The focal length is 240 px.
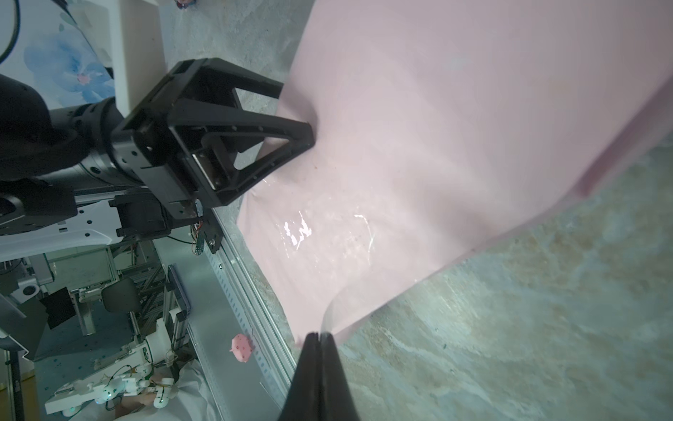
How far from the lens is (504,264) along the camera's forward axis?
167 millimetres

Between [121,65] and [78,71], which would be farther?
[78,71]

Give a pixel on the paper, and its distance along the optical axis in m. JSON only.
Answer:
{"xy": [439, 124], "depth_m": 0.094}

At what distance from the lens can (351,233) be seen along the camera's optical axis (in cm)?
14.9

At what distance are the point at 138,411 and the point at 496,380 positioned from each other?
1.103 metres

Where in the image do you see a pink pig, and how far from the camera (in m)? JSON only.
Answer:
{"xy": [241, 348], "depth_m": 0.436}

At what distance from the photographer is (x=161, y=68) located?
0.495 ft

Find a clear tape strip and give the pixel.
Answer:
[328,307]

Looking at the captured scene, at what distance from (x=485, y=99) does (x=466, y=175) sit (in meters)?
0.023

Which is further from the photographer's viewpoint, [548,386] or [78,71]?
[78,71]

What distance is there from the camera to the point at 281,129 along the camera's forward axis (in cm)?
14.5

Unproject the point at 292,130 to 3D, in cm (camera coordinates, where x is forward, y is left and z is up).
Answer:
(14.7, 2.8, 4.6)

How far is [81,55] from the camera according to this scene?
0.437 metres

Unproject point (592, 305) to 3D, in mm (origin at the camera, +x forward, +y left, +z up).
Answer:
(145, -141, -49)

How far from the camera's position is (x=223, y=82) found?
0.166 m

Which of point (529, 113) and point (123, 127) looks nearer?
point (529, 113)

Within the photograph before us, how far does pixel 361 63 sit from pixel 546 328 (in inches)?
7.23

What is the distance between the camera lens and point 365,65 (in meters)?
0.115

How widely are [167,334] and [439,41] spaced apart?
3.989ft

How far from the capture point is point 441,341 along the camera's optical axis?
0.677 ft
